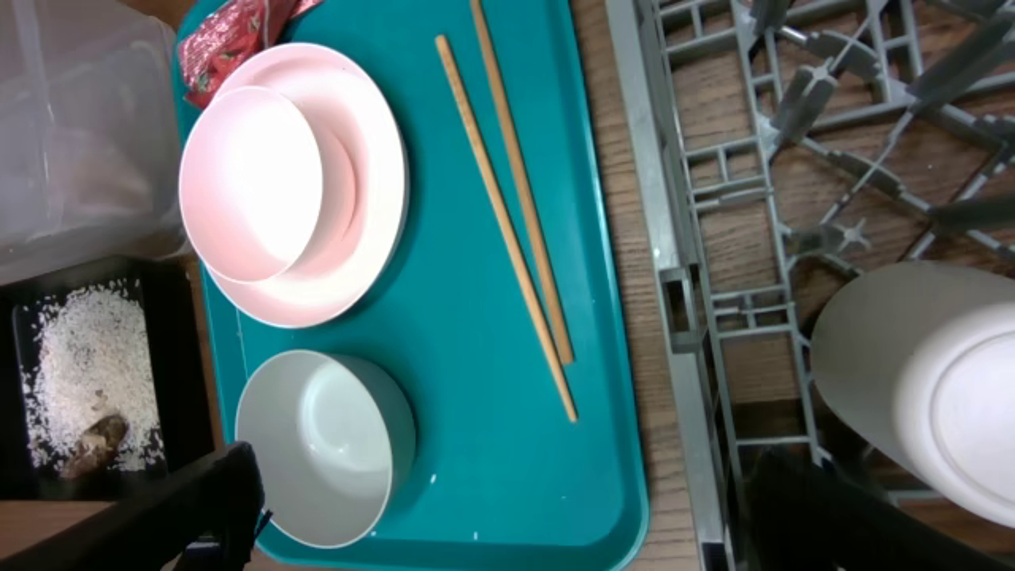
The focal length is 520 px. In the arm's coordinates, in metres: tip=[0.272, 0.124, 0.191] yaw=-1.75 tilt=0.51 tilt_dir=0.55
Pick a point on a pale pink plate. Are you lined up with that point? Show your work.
Pale pink plate: at (305, 70)
Where the gripper would land: (630, 332)
Gap right in the picture ≈ -0.207 m
Gap up in the picture ≈ 0.159 m
Picture right, in the arm's axes = (cos(yaw), sin(yaw)) = (cos(-1.75), sin(-1.75)) = (-0.178, -0.984)
Picture up, in the arm's axes = (-sin(yaw), cos(yaw)) = (0.984, -0.178)
Move = gap right × picture right + gap up × picture up = -0.207 × (-0.178, -0.984) + 0.159 × (0.984, -0.178) = (0.193, 0.175) m
New position = tip + move = (0.272, 0.124) + (0.193, 0.175) = (0.465, 0.299) m
Length of the move = √(0.193² + 0.175²) = 0.261 m
Lined up (within 0.02 m)? 0.261 ≥ 0.02, so no
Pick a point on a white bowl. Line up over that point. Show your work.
White bowl: at (325, 425)
Where the gripper would land: (630, 332)
Gap right in the picture ≈ -0.206 m
Gap up in the picture ≈ -0.079 m
Picture right, in the arm's axes = (cos(yaw), sin(yaw)) = (cos(-1.75), sin(-1.75)) = (-0.178, -0.984)
Picture up, in the arm's axes = (-sin(yaw), cos(yaw)) = (0.984, -0.178)
Move = gap right × picture right + gap up × picture up = -0.206 × (-0.178, -0.984) + (-0.079) × (0.984, -0.178) = (-0.041, 0.217) m
New position = tip + move = (0.272, 0.124) + (-0.041, 0.217) = (0.231, 0.341) m
Length of the move = √((-0.041)² + 0.217²) = 0.221 m
Already lined up (within 0.02 m)? 0.221 ≥ 0.02, so no
